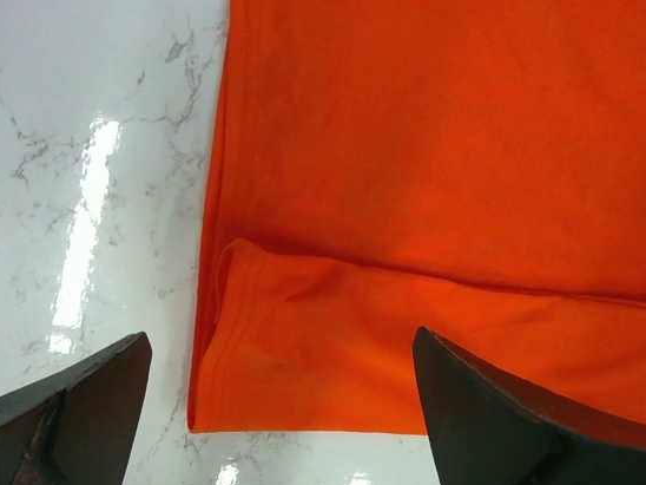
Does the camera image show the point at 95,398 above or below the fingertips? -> below
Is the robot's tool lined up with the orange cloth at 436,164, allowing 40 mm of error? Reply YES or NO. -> NO
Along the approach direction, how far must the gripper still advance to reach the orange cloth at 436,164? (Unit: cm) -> 15.0 cm
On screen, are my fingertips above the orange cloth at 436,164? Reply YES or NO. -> NO
